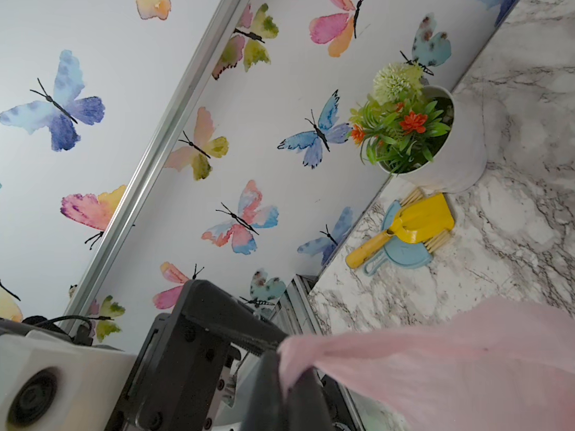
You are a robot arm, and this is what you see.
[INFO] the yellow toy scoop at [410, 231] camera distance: 0.555m
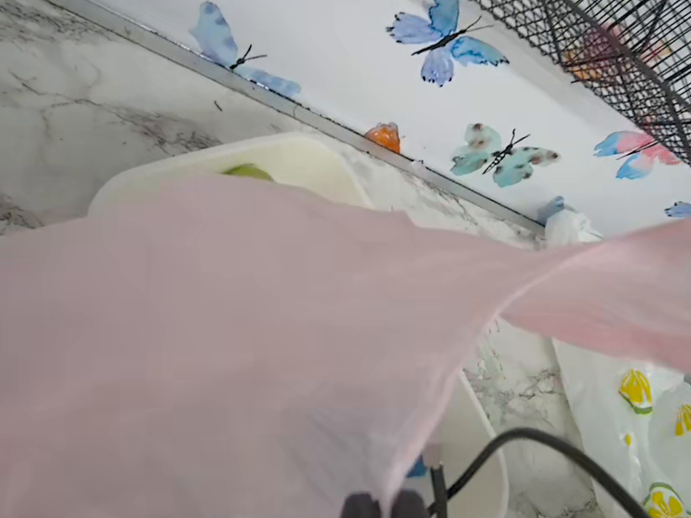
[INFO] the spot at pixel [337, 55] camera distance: 0.578m
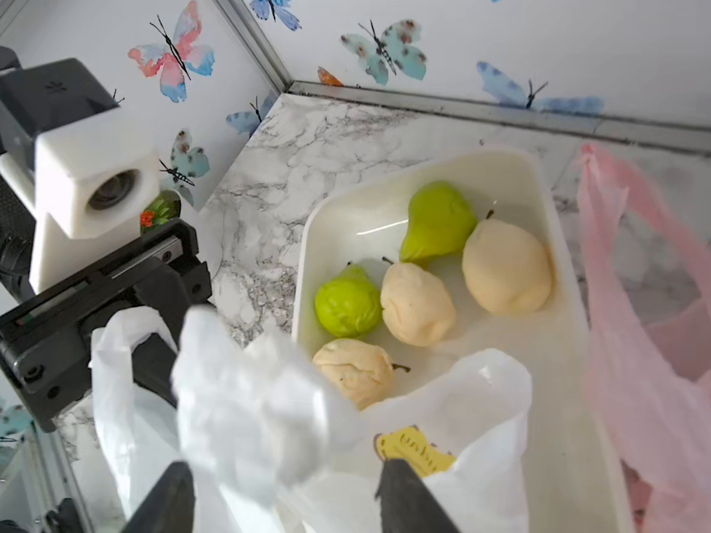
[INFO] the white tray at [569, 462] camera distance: 0.356m
